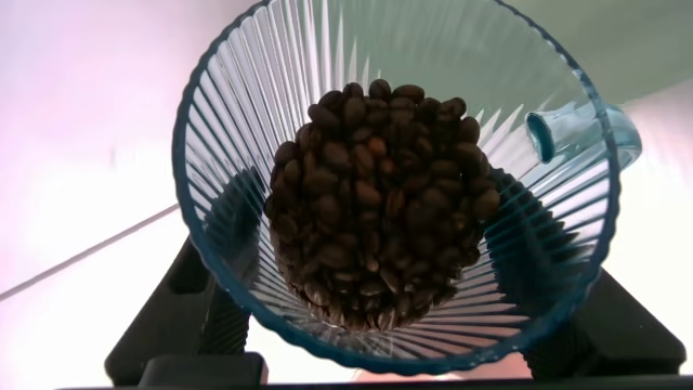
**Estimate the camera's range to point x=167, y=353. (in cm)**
6.4 cm

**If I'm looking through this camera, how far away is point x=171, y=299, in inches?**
2.9 in

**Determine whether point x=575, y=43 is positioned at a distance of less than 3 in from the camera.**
nope

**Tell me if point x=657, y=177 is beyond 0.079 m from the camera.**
yep

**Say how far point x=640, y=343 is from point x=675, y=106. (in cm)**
12.3 cm

